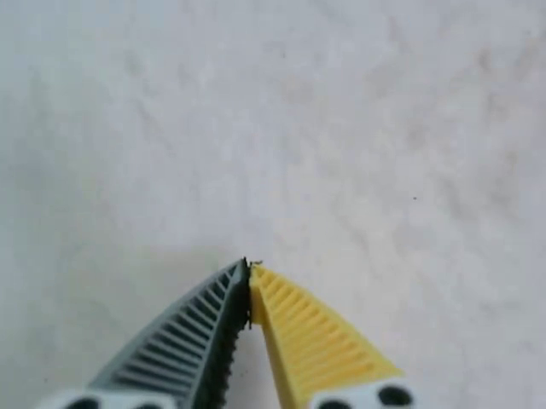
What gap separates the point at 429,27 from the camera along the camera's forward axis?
0.147 metres

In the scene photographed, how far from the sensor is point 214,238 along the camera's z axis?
14.3 cm

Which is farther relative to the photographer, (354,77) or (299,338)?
(354,77)

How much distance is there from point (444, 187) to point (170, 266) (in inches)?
4.06

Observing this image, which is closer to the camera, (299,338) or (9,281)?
(299,338)

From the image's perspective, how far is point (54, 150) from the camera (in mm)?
159

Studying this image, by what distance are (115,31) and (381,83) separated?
114 millimetres

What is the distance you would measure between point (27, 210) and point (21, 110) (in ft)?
0.145

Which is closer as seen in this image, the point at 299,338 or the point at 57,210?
the point at 299,338

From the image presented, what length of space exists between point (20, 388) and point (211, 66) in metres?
0.143

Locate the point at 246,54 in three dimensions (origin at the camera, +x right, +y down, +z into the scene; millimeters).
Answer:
(-11, -61, 155)

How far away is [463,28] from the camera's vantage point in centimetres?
14.5

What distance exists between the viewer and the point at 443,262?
0.132m

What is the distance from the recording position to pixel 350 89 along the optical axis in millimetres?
147

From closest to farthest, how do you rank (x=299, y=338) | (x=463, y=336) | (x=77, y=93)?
(x=299, y=338)
(x=463, y=336)
(x=77, y=93)

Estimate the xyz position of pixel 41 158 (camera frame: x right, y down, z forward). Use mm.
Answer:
(-96, -20, 159)

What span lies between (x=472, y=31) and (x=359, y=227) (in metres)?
0.086

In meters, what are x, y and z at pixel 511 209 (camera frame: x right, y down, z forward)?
(0.081, 0.001, 0.132)

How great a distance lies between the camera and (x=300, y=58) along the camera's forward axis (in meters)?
0.152

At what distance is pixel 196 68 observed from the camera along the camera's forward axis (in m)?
0.157

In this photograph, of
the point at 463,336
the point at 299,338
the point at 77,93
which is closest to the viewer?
the point at 299,338

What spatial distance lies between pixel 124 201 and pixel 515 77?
153 mm

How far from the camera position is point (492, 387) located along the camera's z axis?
4.85 inches
